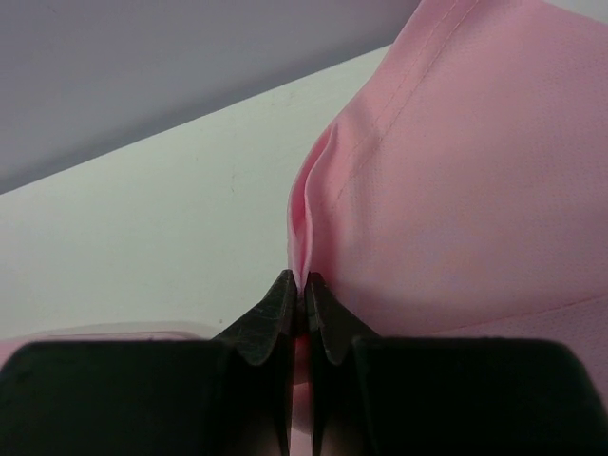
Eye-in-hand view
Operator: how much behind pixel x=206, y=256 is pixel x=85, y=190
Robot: 67 millimetres
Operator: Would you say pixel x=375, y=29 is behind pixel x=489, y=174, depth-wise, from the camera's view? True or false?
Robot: true
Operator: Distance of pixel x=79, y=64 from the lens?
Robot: 180 millimetres
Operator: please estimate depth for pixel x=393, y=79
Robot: 145 millimetres
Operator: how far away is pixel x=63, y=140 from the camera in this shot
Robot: 250 millimetres
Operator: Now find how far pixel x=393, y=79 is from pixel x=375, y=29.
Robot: 33 millimetres
